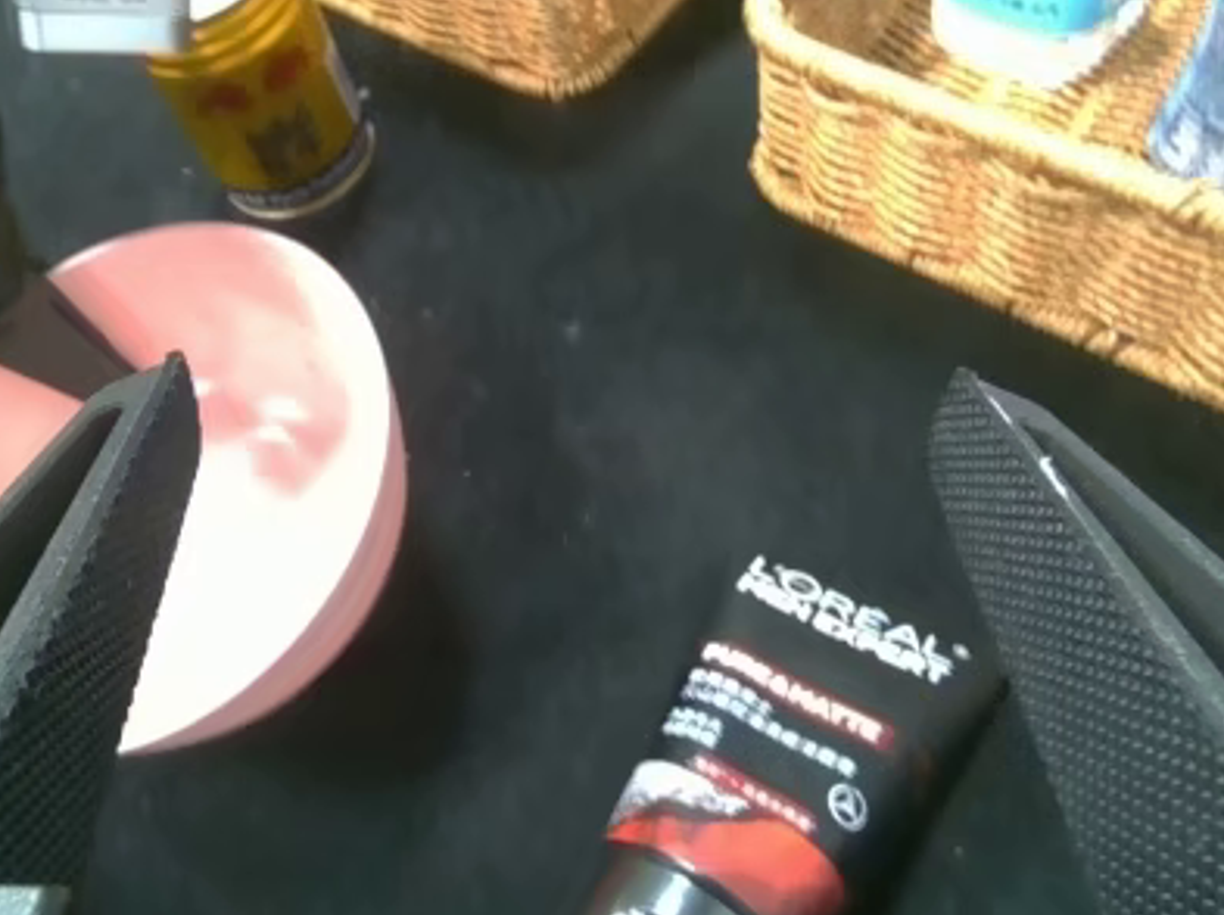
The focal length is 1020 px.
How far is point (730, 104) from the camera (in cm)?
37.3
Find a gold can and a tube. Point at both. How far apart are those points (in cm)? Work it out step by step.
Gold can: at (256, 85), depth: about 34.6 cm
Tube: at (830, 704), depth: about 24.2 cm
Difference in the image plane: about 24.6 cm
Depth difference = 34.6 - 24.2 = 10.4 cm
Distance = sqrt(difference in the image plane^2 + depth difference^2) = sqrt(24.6^2 + 10.4^2) = 26.7 cm
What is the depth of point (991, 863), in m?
0.23
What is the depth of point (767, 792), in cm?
22.4
